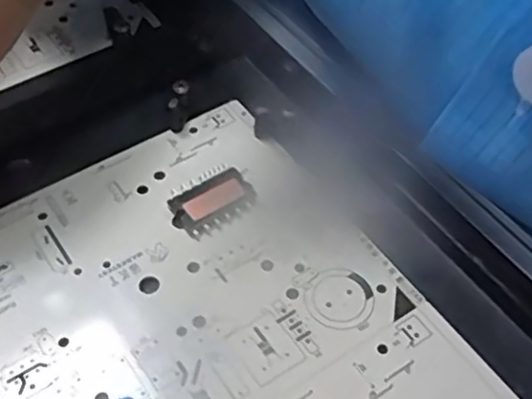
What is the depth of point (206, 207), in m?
0.251
